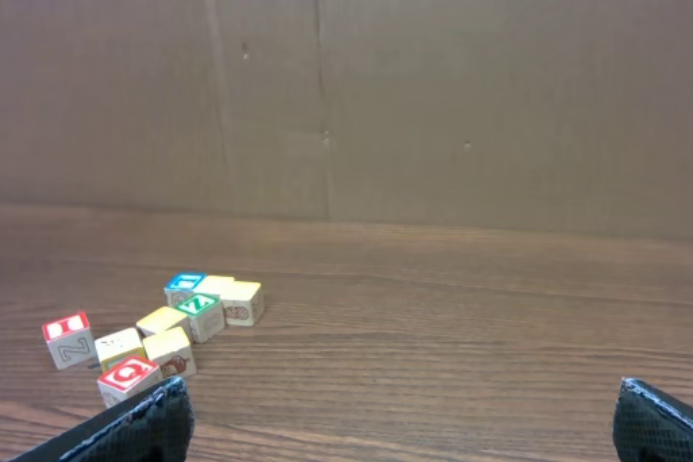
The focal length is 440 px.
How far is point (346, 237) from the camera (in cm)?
60.2
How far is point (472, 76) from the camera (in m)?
0.55
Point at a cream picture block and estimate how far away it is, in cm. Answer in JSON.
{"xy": [243, 295], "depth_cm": 41.3}
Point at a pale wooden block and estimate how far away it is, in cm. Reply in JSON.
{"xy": [135, 373], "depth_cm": 31.7}
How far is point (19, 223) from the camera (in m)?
0.63
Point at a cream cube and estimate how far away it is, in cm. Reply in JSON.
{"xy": [168, 345], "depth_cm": 34.7}
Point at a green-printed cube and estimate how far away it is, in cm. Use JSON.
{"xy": [204, 310], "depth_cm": 39.2}
